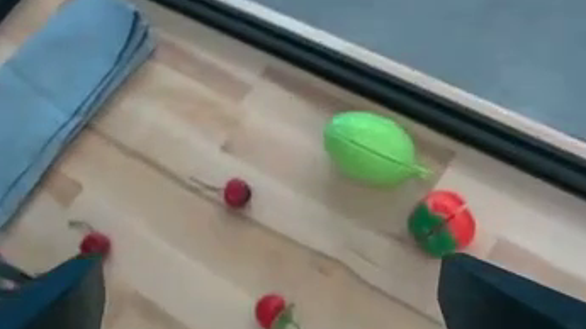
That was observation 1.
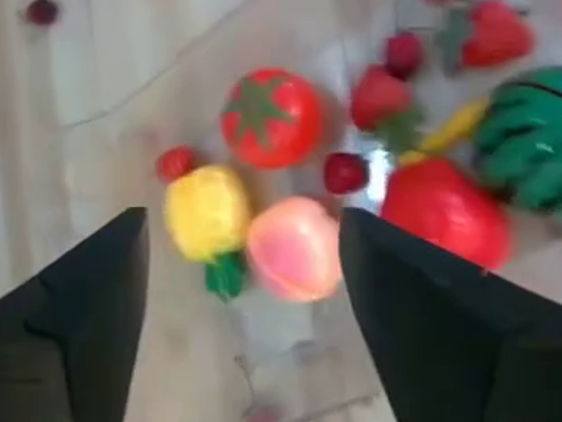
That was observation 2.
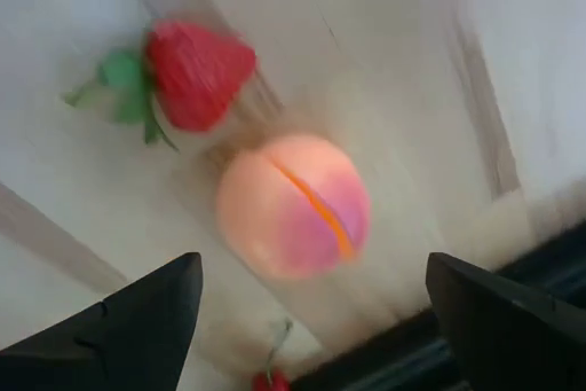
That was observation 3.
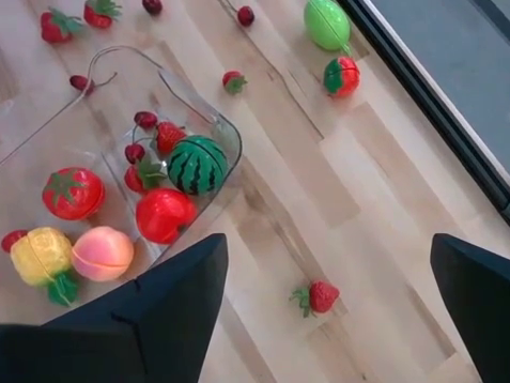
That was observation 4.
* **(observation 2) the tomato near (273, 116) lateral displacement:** Right by 0.8 inches
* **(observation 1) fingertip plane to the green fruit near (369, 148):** 11.1 inches
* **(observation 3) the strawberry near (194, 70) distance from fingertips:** 2.6 inches
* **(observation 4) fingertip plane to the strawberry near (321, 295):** 7.7 inches
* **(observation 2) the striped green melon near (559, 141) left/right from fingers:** Right by 4.7 inches
